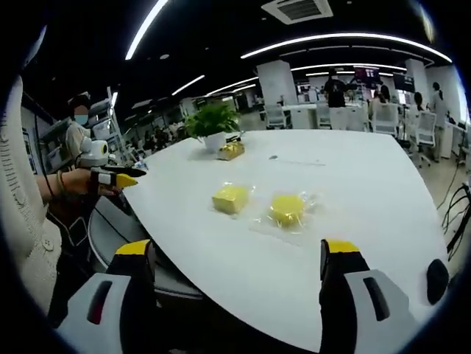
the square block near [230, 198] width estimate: 10 cm
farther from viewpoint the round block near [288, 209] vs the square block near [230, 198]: The square block
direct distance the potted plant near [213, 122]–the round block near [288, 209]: 76 cm
